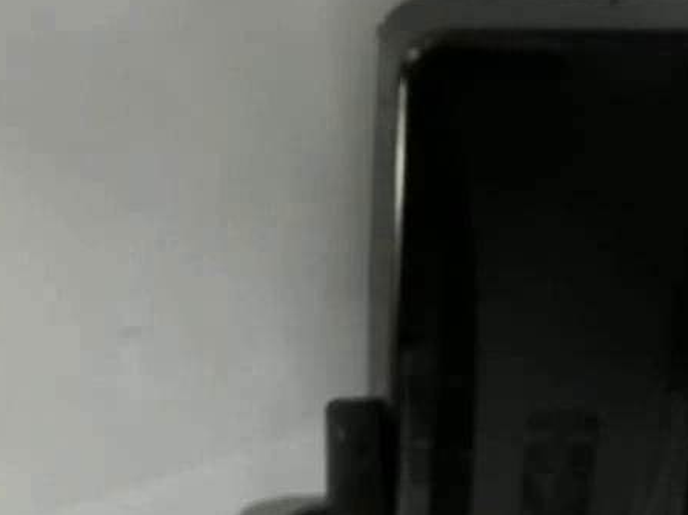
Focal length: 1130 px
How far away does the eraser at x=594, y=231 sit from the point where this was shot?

14.3 cm

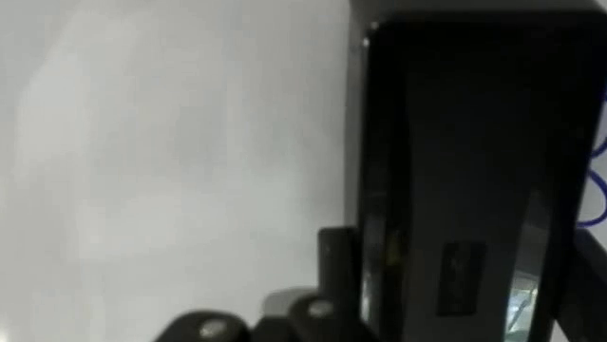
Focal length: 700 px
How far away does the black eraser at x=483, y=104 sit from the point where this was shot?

13.6 cm

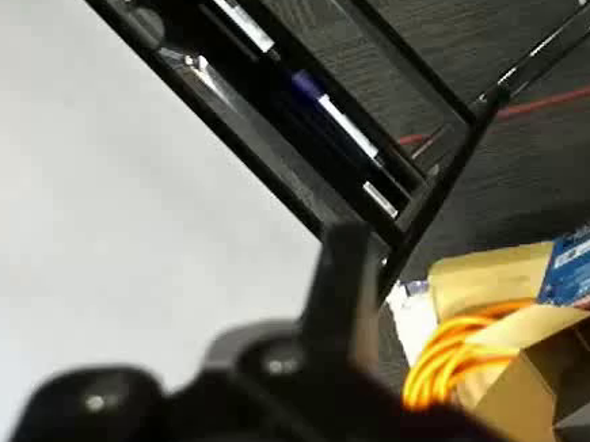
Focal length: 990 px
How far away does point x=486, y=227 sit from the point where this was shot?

166.3 cm

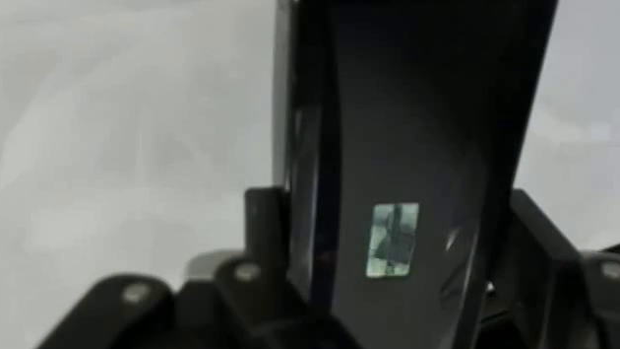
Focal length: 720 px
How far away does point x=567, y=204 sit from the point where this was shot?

42.7 cm

